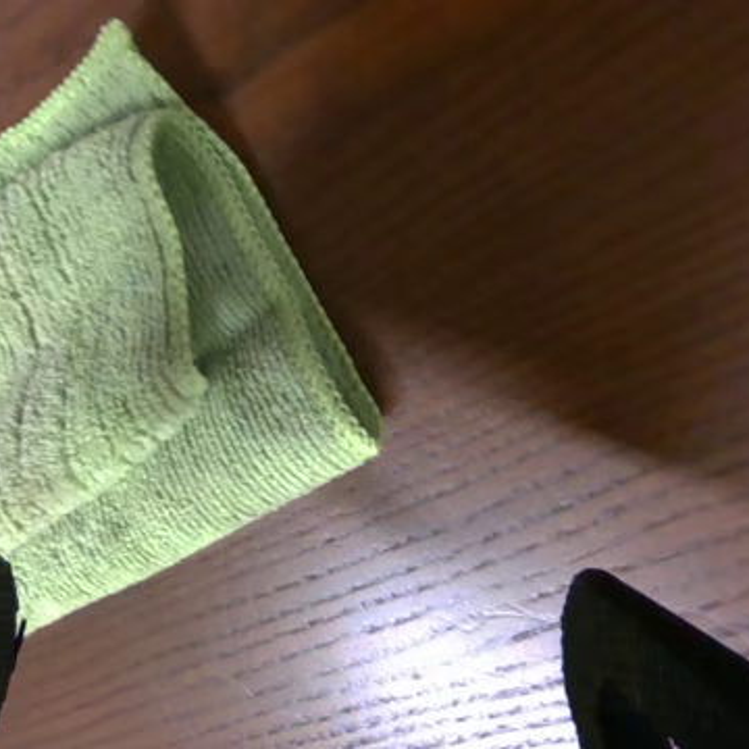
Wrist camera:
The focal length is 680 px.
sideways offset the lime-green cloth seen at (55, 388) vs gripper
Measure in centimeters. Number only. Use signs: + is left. 5.0
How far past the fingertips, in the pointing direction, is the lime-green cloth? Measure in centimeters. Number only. 5.8
